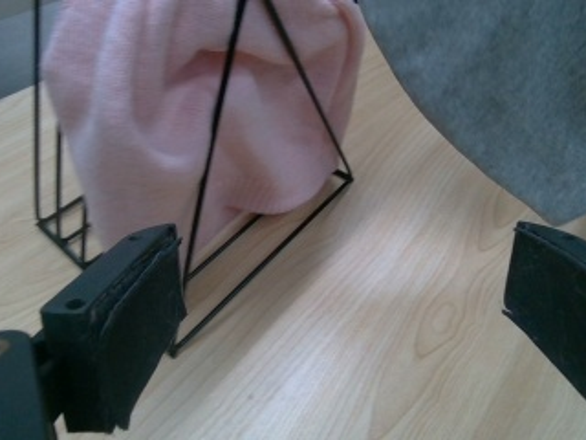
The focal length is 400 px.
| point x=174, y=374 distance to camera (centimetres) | 23.2 |
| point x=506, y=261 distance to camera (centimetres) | 27.8 |
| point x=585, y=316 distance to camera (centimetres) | 7.0 |
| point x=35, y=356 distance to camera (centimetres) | 6.2 |
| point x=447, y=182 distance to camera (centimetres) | 32.8 |
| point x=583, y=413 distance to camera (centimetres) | 21.4 |
